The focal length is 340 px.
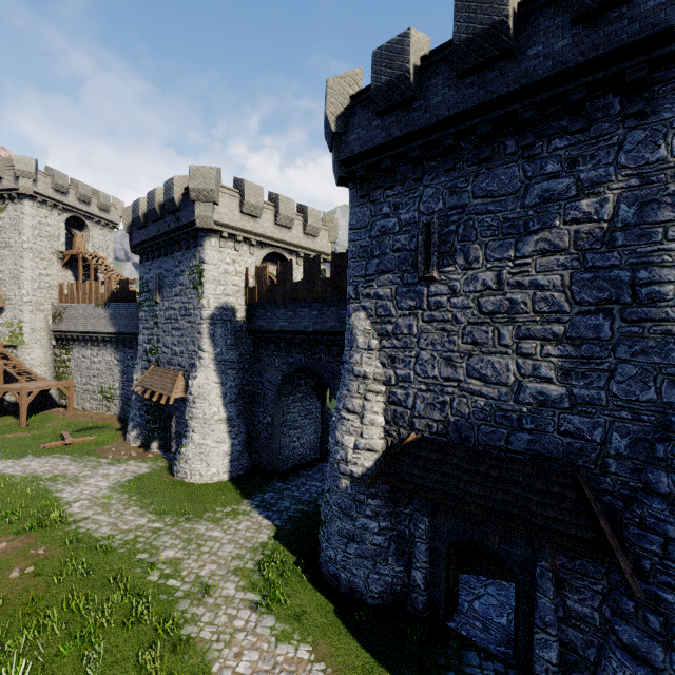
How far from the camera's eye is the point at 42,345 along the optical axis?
1268 inches

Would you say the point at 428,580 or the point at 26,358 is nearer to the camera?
the point at 428,580

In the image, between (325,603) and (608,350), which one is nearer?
(608,350)

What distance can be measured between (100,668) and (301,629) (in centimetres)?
496

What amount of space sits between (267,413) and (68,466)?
1227 centimetres

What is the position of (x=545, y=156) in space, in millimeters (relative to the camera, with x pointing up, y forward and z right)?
(4401, 8211, 5068)

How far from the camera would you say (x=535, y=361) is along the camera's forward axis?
834 cm

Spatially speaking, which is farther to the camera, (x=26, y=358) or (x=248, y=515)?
(x=26, y=358)

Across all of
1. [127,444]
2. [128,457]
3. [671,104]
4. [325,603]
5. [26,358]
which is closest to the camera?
[671,104]

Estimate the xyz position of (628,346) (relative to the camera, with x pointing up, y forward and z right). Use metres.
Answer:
(-0.19, 7.22, 6.22)

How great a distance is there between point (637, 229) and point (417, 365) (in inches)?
235

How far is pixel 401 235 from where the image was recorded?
1078 cm

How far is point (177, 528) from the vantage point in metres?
14.2

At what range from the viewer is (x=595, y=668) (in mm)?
7555

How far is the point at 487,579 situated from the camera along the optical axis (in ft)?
38.1

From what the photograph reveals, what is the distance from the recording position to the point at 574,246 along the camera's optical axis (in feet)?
25.7

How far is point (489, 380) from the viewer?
903cm

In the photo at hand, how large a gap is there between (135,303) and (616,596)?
32024 mm

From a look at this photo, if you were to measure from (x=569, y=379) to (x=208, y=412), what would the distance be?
16.9 metres

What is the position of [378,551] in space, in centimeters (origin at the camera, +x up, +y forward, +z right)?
(-682, 1078, 130)

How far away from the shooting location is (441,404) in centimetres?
991

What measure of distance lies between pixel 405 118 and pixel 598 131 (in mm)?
5001

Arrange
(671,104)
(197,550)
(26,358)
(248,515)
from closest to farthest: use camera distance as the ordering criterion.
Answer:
(671,104) < (197,550) < (248,515) < (26,358)
